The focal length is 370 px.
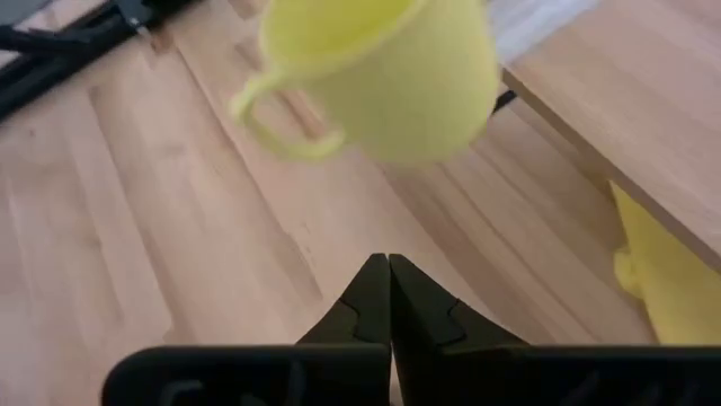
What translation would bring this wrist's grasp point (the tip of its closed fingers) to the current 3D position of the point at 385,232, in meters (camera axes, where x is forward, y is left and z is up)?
(0.238, -0.016, -0.005)

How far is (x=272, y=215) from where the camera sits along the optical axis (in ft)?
1.235

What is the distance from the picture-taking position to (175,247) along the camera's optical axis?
0.384 meters

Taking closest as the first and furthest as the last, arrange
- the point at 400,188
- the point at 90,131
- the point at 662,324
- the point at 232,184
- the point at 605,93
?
the point at 605,93 < the point at 662,324 < the point at 400,188 < the point at 232,184 < the point at 90,131

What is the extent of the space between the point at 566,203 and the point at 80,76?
64.2cm

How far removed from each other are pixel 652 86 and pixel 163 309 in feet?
1.379

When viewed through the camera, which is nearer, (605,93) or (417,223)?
(605,93)

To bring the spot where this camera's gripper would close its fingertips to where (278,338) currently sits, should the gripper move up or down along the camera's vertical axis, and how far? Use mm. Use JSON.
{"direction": "down", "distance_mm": 99}

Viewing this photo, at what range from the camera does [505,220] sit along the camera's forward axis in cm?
32.9

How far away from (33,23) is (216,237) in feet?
1.780

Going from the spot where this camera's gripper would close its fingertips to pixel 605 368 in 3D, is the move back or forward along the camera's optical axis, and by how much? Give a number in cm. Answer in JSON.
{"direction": "back", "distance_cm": 7.3}

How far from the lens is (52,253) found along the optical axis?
413 mm

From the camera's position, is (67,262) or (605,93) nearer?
(605,93)

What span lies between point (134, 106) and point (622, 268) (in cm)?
56.6

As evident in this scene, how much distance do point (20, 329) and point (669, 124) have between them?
0.577m

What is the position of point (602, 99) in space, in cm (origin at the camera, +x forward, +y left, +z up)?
(19.6, -13.2, 5.8)

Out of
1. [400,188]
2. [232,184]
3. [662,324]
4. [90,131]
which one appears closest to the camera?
[662,324]

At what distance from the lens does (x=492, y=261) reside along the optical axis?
1.045 ft

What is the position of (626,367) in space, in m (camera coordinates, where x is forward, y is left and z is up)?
(0.037, -0.027, -0.016)

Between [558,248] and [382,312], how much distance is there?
0.965 ft

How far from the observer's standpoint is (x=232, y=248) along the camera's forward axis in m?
0.371

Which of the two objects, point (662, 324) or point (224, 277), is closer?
point (662, 324)

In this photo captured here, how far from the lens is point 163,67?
1.614ft

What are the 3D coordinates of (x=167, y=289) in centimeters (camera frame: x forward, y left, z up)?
(36.8, 19.2, -8.2)

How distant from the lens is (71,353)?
362 millimetres

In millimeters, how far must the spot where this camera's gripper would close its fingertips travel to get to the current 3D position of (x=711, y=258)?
157

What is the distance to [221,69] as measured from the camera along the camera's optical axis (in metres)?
0.468
